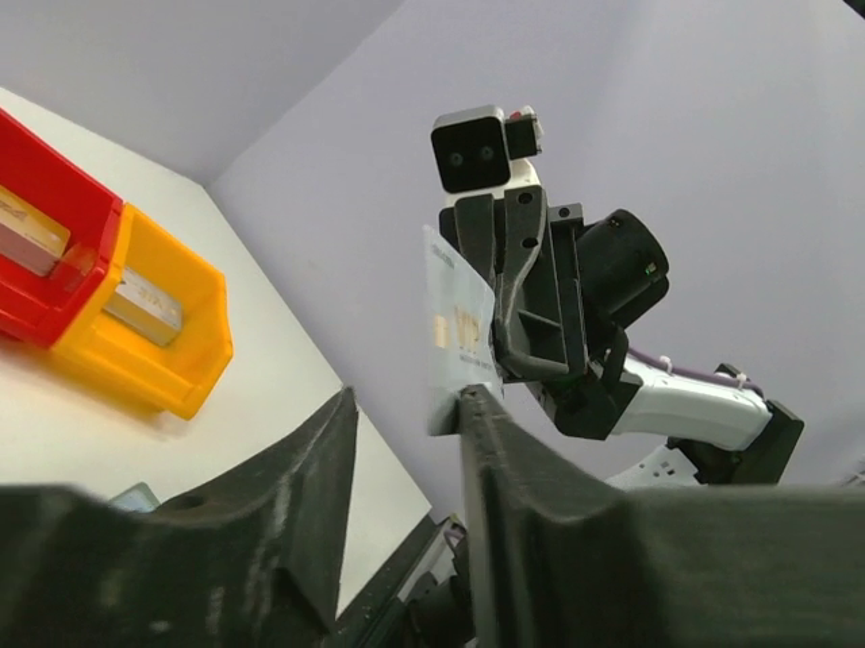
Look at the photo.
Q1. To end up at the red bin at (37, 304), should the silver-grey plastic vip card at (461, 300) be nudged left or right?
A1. left

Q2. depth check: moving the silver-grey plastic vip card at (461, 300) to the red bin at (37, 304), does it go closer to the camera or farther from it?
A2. farther

